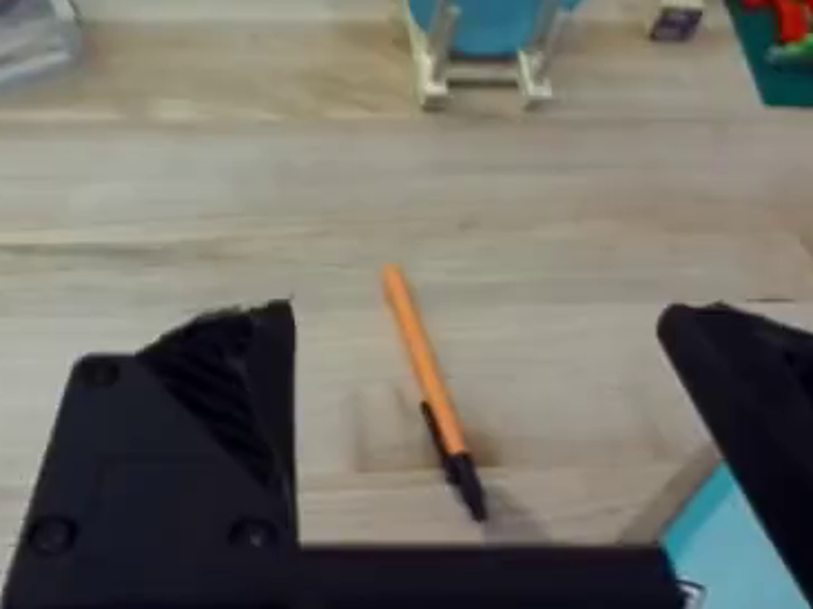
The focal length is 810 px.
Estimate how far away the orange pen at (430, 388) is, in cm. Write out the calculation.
Actual size ≈ 14.1 cm
Endpoints: (386, 267), (479, 521)
Size in pixels = sqrt((479 - 386)^2 + (521 - 267)^2) = 270 px
Distance = focal length * actual size / size in pixels = 810 * 14.1 / 270 = 42.3 cm
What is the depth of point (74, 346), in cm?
42.5
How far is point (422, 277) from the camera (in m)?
0.457
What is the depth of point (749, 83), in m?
0.549
